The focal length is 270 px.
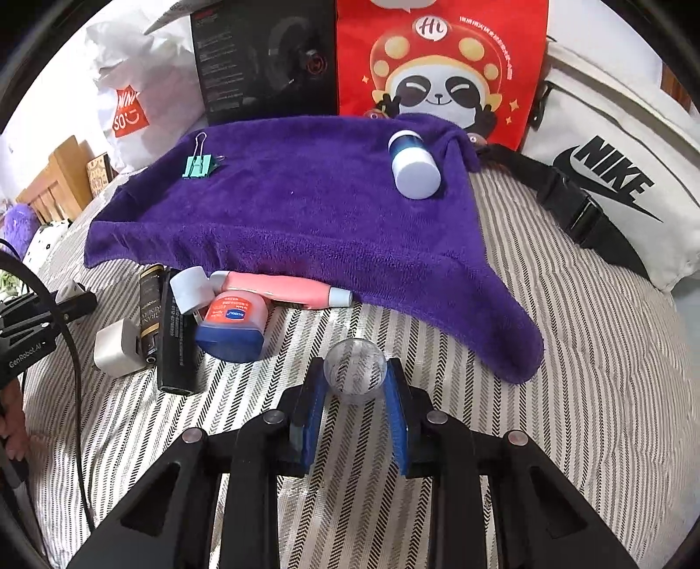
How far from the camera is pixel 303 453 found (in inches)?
2.56

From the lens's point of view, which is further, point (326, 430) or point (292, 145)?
point (292, 145)

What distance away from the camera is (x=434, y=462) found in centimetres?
6.2

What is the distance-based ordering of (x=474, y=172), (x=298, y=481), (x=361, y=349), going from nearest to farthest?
(x=298, y=481) < (x=361, y=349) < (x=474, y=172)

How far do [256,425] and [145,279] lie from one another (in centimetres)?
15.7

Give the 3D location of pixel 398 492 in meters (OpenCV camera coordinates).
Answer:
(0.018, 0.083, 0.092)

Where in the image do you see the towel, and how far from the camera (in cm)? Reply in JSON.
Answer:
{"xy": [306, 210], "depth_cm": 19.4}

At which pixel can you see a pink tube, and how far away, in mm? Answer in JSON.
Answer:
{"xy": [280, 289], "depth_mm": 141}

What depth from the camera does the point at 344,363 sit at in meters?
0.12

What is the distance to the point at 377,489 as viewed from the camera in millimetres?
93

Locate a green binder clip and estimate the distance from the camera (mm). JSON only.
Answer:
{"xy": [199, 166], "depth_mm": 237}

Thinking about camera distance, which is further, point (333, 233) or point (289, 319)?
point (333, 233)

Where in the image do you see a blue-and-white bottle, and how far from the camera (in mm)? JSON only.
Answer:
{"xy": [414, 164], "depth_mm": 178}

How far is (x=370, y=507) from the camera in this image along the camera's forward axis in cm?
8.8

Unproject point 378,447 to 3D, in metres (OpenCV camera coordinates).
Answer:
(0.010, 0.066, 0.105)

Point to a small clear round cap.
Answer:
(355, 371)

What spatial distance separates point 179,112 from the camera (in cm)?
26.4

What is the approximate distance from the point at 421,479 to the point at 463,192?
0.17 m

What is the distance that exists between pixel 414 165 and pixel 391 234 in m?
0.06

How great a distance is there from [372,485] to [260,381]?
73 millimetres

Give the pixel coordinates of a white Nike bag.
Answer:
[613, 175]

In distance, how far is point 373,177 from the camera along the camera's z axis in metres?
0.22

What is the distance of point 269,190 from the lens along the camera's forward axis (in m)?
0.21
